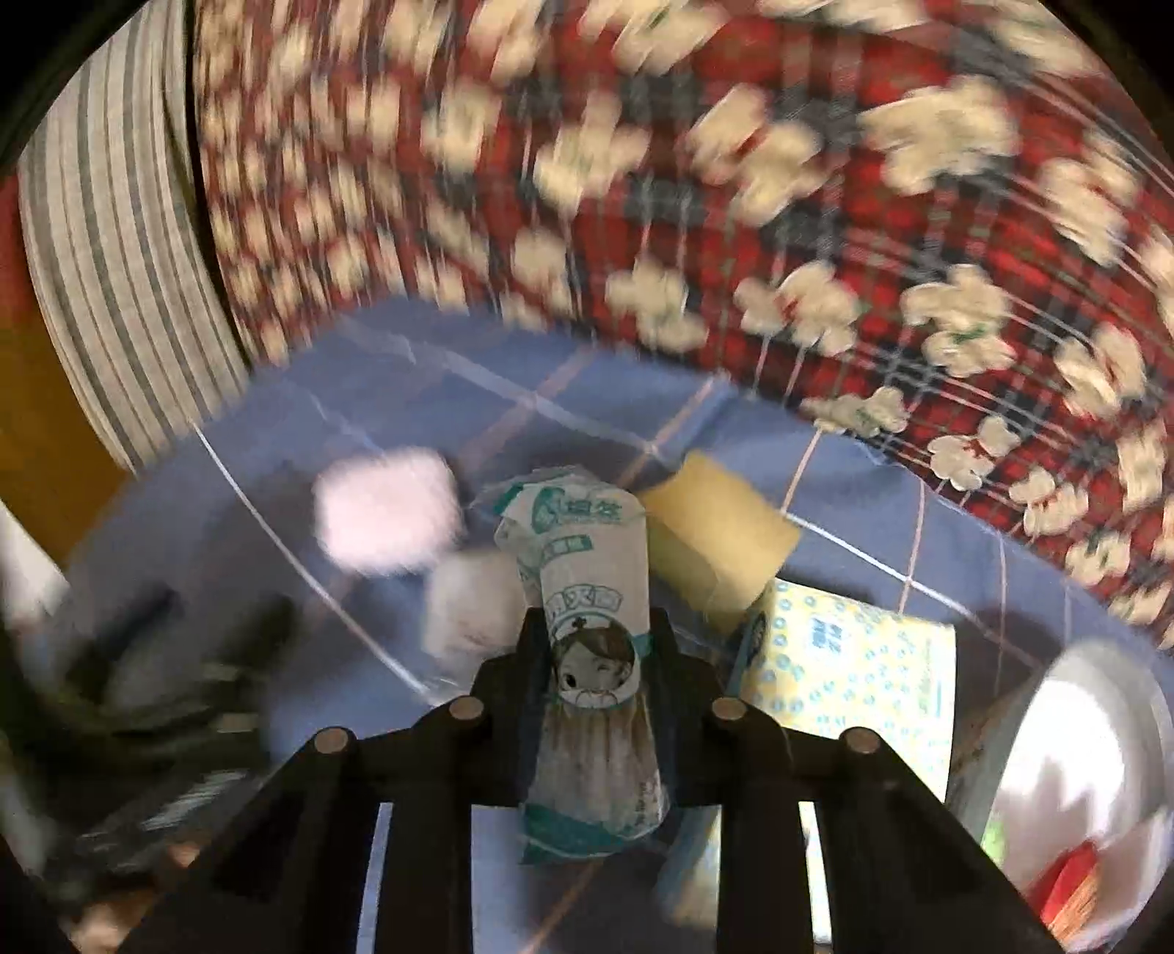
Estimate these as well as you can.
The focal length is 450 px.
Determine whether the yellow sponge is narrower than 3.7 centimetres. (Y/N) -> N
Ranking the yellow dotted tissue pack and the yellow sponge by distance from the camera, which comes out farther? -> yellow sponge
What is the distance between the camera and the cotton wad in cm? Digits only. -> 18.1
